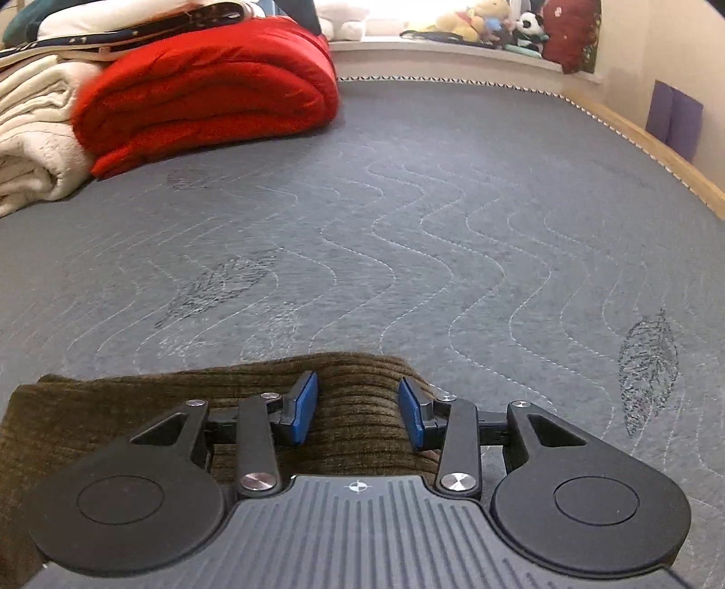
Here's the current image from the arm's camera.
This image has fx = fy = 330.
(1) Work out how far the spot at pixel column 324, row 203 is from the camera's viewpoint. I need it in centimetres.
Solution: 40 cm.
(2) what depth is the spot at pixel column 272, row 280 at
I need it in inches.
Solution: 12 in.
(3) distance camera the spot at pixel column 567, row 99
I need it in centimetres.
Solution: 89 cm.
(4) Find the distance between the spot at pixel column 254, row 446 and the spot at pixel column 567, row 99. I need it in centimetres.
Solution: 136 cm.
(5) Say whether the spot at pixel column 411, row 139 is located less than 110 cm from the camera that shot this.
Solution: Yes.
